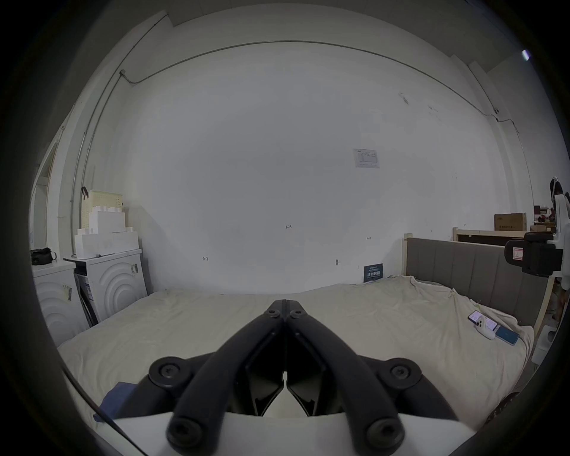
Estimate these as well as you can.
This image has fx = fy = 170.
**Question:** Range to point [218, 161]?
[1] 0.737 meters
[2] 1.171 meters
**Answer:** 2

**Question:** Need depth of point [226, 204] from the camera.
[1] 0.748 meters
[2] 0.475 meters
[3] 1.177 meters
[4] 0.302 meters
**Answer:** 3

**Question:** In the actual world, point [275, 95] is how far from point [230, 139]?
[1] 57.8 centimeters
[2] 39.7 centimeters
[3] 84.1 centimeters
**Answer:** 1

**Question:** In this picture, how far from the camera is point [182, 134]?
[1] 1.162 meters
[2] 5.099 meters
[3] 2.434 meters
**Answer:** 1

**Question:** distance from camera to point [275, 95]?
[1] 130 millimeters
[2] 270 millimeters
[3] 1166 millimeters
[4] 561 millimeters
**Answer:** 3

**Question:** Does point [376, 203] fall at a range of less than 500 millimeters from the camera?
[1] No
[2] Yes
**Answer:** 1

